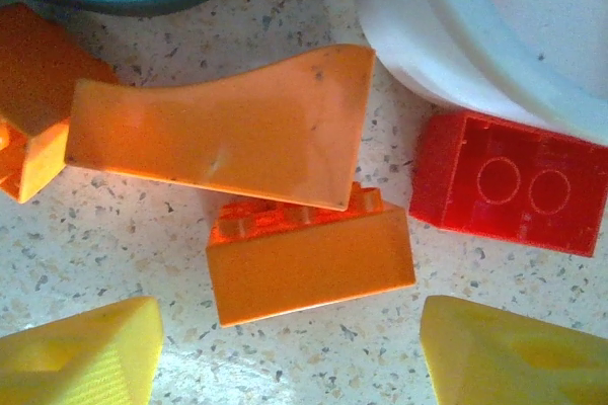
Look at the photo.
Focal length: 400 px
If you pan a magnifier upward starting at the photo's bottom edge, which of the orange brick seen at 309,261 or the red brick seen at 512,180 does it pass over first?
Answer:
the orange brick
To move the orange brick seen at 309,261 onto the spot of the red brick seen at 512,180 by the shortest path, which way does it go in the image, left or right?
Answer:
right
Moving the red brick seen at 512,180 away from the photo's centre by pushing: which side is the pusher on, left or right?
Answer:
left
